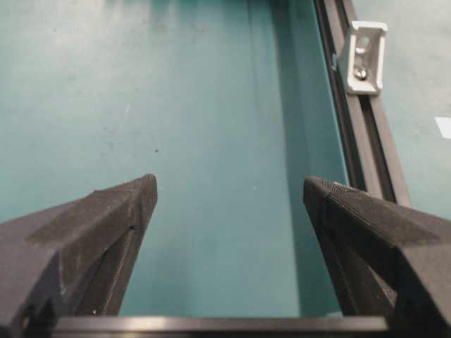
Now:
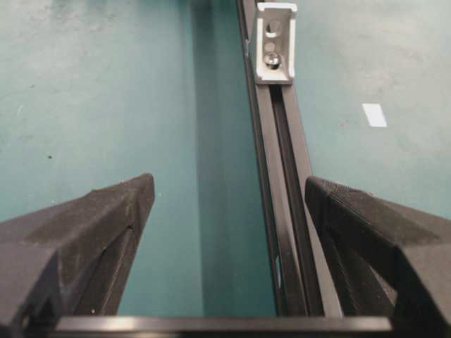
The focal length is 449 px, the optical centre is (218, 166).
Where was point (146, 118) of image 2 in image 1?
[238, 122]
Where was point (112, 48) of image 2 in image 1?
[204, 58]
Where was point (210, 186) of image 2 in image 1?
[299, 184]
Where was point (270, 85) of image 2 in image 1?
[359, 95]
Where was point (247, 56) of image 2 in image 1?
[334, 68]
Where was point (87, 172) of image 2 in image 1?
[189, 166]
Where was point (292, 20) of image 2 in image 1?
[381, 39]
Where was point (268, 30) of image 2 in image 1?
[357, 46]
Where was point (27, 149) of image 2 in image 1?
[136, 144]
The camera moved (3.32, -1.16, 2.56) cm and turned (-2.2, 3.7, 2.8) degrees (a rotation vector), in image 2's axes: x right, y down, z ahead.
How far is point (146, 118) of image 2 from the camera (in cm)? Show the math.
Match in image 1: (238, 122)
Lens distortion: small
Corrected for the turn = (238, 122) rotated by (2.2, -3.7, -2.8) degrees = (206, 104)
Parallax in x = 206 − 146 = 60 px
Pixels from centre = 206 − 218 = -12 px
Depth = (focal length × move right − pixels from centre × move ahead) ÷ parallax = (449 × 3.32 − (-12) × 2.56) ÷ 60 = (1490.68 − (-30.72)) ÷ 60 = 1521.4 ÷ 60 = 25.4 cm
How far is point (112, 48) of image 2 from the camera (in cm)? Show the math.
Match in image 1: (204, 58)
Lens distortion: small
Corrected for the turn = (204, 58) rotated by (2.2, -3.7, -2.8) degrees = (169, 41)
Parallax in x = 169 − 112 = 57 px
Pixels from centre = 169 − 218 = -49 px
Depth = (focal length × move right − pixels from centre × move ahead) ÷ parallax = (449 × 3.32 − (-49) × 2.56) ÷ 57 = (1490.68 − (-125.44)) ÷ 57 = 1616.12 ÷ 57 = 28.4 cm
